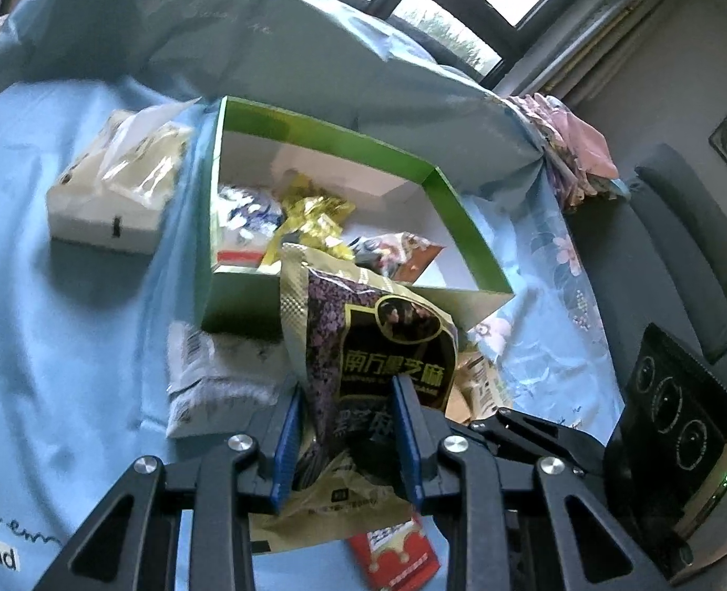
**Estimate, in the real 3D scene, the distance from point (515, 137) to point (547, 93). Tell me briefly.**
Looks like 28 inches.

**Estimate, in the real 3D scene, the distance from point (295, 447) to point (347, 416). Tell me briefly.**
Looks like 1 inch.

**Estimate, in the real 3D scene, the distance from point (587, 329) to point (282, 152). Tell me briefly.**
Looks like 28 inches.

**Which of point (347, 416) and point (515, 137) is at the front, depth-wise? Tell me briefly.**
Point (347, 416) is the nearer one.

